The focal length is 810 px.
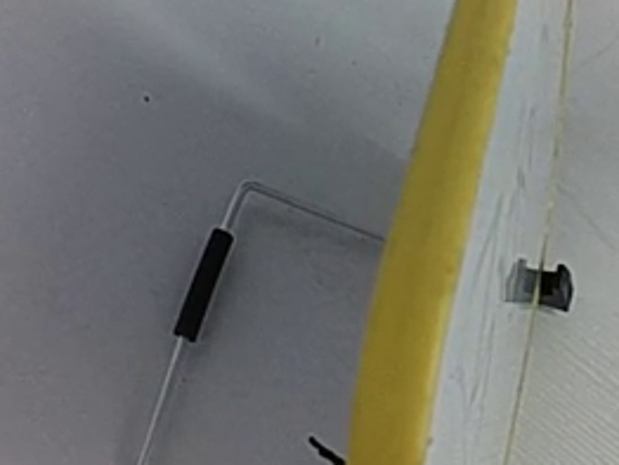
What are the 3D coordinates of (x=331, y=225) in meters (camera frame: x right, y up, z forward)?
(0.011, 0.004, 0.394)

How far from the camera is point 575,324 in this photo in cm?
39.3

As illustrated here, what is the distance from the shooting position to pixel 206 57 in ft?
1.39

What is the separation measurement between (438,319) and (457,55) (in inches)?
0.96

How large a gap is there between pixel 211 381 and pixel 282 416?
1.36 inches

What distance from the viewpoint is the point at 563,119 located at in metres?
0.45

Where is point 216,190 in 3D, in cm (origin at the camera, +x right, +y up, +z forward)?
(-4.5, 2.0, 39.1)

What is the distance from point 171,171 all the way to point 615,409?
0.25 metres

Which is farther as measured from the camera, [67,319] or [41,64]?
[41,64]

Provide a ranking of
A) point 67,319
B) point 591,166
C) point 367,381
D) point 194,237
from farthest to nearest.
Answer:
point 591,166 > point 194,237 > point 67,319 > point 367,381

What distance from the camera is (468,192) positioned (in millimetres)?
63

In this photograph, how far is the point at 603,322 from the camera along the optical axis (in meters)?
0.40

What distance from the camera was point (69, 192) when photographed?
0.38 metres

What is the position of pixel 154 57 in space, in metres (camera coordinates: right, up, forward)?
(-0.083, 0.091, 0.416)

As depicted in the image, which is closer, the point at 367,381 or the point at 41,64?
the point at 367,381

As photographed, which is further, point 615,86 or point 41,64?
point 615,86

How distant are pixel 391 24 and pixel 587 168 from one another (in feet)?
0.46

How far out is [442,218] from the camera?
0.06 meters

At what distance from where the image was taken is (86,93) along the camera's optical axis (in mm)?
401

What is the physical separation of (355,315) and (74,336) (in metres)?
0.13

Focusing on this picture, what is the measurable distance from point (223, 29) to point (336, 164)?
0.10 meters

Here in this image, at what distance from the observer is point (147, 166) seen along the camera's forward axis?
390 mm

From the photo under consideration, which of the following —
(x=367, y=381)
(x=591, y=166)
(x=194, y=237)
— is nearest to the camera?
(x=367, y=381)
